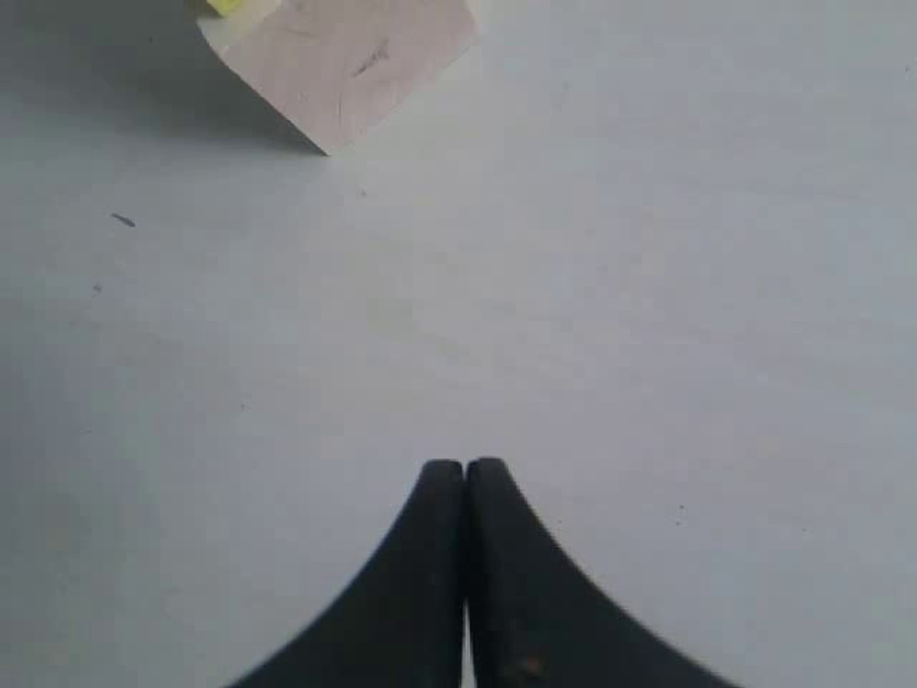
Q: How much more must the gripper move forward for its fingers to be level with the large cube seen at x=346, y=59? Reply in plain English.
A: To be level with the large cube seen at x=346, y=59, the gripper must still advance 16.7 cm.
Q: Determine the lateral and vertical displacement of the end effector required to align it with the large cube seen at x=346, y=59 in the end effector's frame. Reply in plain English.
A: Aligning the claw with the large cube seen at x=346, y=59 in the gripper's frame takes 3.9 cm left and 7.1 cm up.
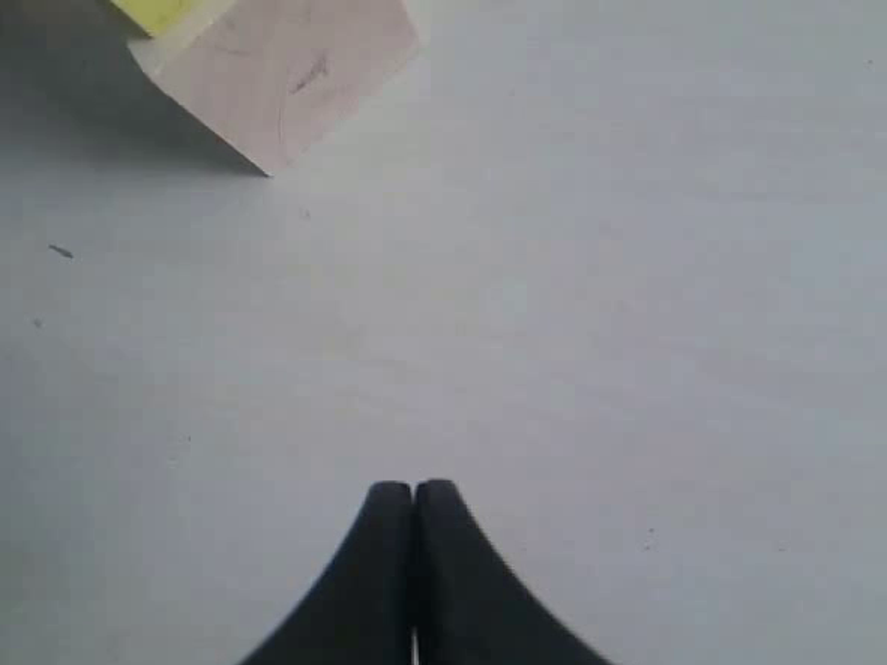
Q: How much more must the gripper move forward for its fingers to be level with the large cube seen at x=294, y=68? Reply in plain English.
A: To be level with the large cube seen at x=294, y=68, the gripper must still advance 16.8 cm.
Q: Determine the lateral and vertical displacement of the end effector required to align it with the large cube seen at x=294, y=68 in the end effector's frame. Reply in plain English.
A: Aligning the claw with the large cube seen at x=294, y=68 in the gripper's frame takes 3.7 cm left and 6.9 cm up.
